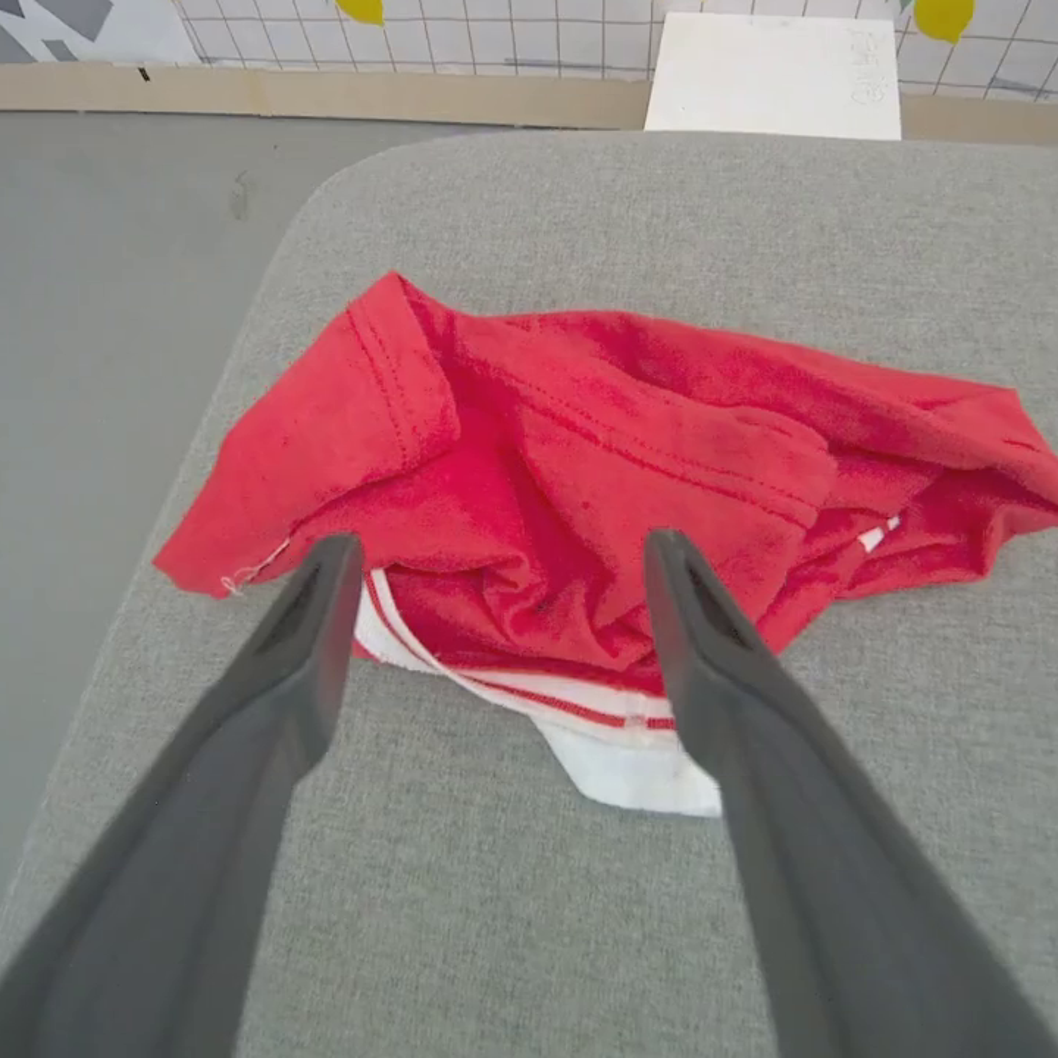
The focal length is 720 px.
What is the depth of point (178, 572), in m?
0.204
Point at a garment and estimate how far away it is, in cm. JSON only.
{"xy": [598, 470], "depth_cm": 18.2}
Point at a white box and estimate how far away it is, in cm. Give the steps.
Location: (772, 74)
Edges: (656, 72), (897, 80)
Span in pixels = sqrt((897 - 656)**2 + (80 - 72)**2) = 241 px
Physical span ~ 21.6 cm
Distance = focal length * physical span / span in pixels = 720 * 21.6 / 241 = 64.5 cm
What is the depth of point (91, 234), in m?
0.934
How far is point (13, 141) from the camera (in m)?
1.049
